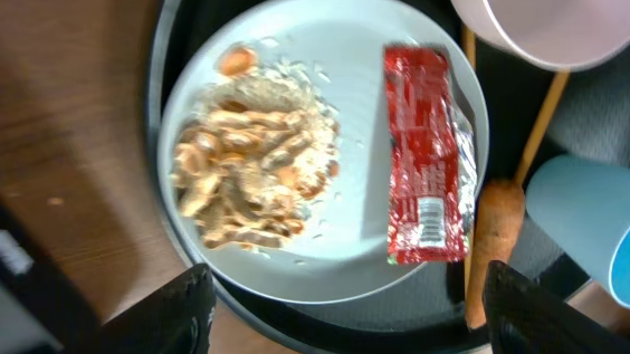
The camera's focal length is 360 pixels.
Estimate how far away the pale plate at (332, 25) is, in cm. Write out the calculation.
True span ≈ 18.3 cm
Opposite edges: (223, 276), (415, 10)
Apparent span = √((415 − 223)² + (276 − 10)²) = 328 px
Depth = focal length × true span ÷ apparent span = 360 × 18.3 ÷ 328 = 20.1 cm
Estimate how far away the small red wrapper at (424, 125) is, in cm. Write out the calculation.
True span ≈ 13.5 cm
Opposite edges: (423, 47), (428, 261)
Apparent span = √((428 − 423)² + (261 − 47)²) = 214 px
Depth = focal length × true span ÷ apparent span = 360 × 13.5 ÷ 214 = 22.7 cm
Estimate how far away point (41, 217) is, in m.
0.200
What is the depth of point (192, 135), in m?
0.185
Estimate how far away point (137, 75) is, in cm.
18.8
